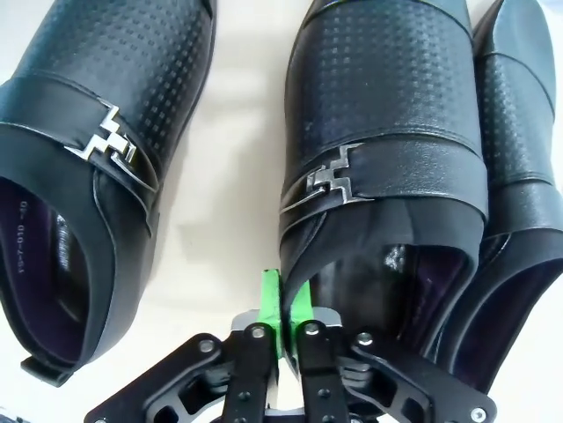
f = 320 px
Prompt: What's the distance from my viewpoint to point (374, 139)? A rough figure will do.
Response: 0.11 m.

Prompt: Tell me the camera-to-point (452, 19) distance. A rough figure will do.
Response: 0.12 m.

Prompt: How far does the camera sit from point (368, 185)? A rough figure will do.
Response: 0.11 m.

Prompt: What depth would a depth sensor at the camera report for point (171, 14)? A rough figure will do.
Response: 0.12 m.

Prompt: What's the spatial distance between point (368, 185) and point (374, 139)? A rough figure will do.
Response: 0.02 m.

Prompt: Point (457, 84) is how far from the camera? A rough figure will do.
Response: 0.12 m.

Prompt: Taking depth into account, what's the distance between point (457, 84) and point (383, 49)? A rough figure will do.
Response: 0.04 m.

